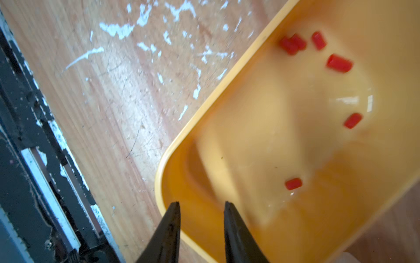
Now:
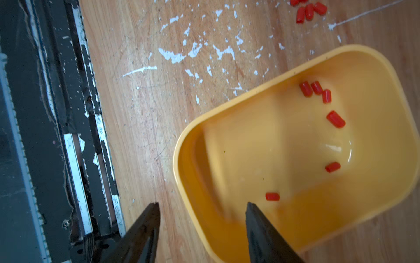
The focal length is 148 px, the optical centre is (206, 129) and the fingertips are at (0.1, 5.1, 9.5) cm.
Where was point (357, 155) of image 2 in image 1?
[379, 97]
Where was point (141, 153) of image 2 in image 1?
[110, 155]
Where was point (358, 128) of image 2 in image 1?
[371, 63]
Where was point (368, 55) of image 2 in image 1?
out of view
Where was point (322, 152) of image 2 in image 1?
[335, 109]
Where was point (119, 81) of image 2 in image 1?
[64, 75]
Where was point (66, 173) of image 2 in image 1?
[35, 192]
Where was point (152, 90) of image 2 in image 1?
[104, 78]
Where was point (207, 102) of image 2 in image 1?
[172, 78]
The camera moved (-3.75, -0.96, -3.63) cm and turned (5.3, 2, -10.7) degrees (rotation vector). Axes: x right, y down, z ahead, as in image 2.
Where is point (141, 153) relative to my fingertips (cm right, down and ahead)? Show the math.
Same point in image 1: (110, 155)
Lens distortion: small
With the camera's turn undone = (110, 155) rotated by (-5.3, -2, 10.7) degrees = (96, 150)
Shift in x = 96 - 141 = -45 px
Pixels from centre = 96 - 206 = -110 px
Depth = (focal length × move right - pixels from centre × move ahead) / shift = (148 × (-3.75) - (-110) × (-3.63)) / (-45) = (-555 - 399.3) / (-45) = -954.3 / (-45) = 21.2 cm
Right of the camera = (x - centre x) × depth / focal length = (141 - 206) × 21.2 / 148 = -9.3 cm
Down from the camera = (y - centre y) × depth / focal length = (153 - 129) × 21.2 / 148 = 3.4 cm
Offset = (right, down, depth) - fingertips = (-9.3, 3.4, 21.2) - (0.1, 5.1, 9.5) = (-9.4, -1.7, 11.7) cm
Would the fingertips close on that exact spot? no
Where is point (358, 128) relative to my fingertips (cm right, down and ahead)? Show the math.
Same point in image 1: (371, 63)
Lens distortion: small, but non-square pixels can throw off triangulation
Depth ≈ 20.5 cm
Right of the camera ≈ 21.2 cm
Down from the camera ≈ -0.1 cm
Offset = (right, down, depth) - fingertips = (21.2, -0.1, 20.5) - (0.1, 5.1, 9.5) = (21.1, -5.2, 11.0) cm
Would the fingertips close on that exact spot? no
